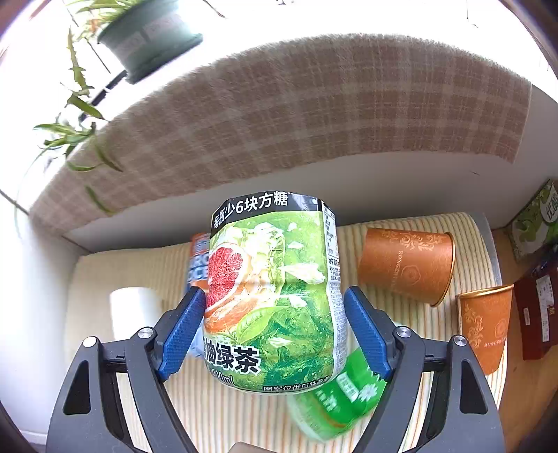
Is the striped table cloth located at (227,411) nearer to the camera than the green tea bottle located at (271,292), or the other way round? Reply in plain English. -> I'd say the green tea bottle.
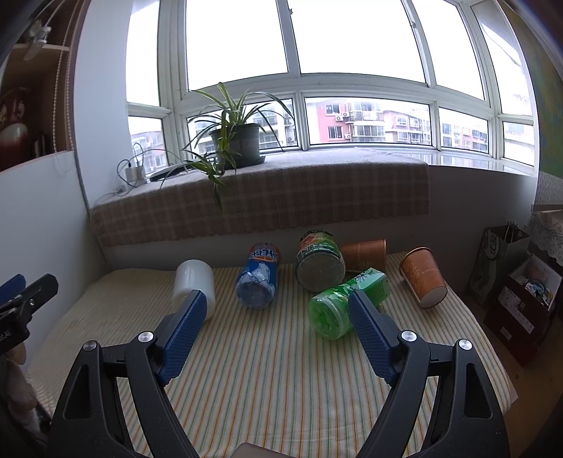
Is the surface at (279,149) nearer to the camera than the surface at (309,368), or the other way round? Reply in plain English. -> I'd say the surface at (309,368).
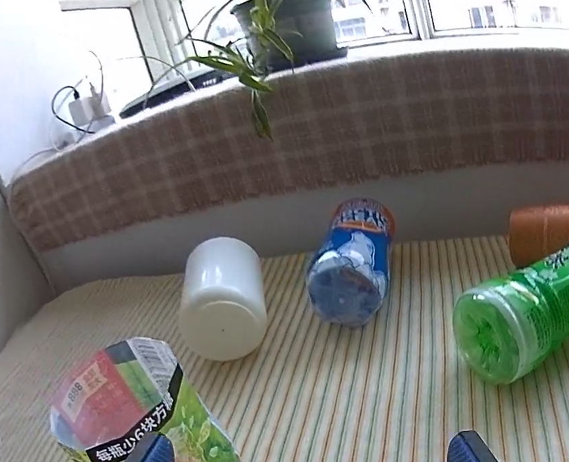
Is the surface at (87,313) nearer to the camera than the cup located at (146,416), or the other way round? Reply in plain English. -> I'd say the cup located at (146,416).
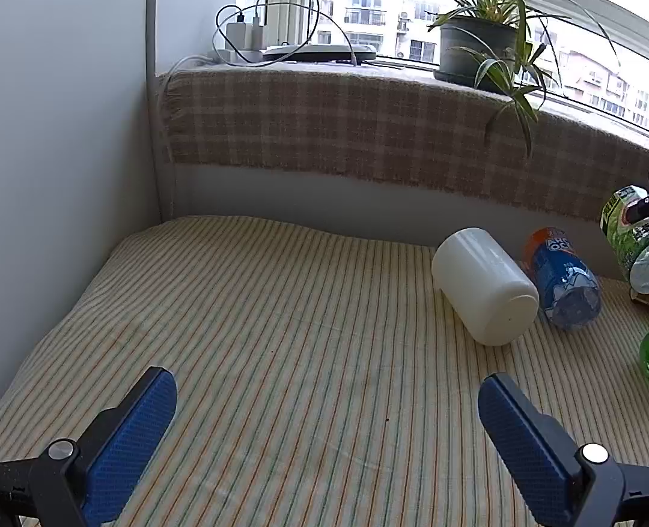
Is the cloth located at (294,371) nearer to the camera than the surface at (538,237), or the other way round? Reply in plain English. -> I'd say the cloth located at (294,371).
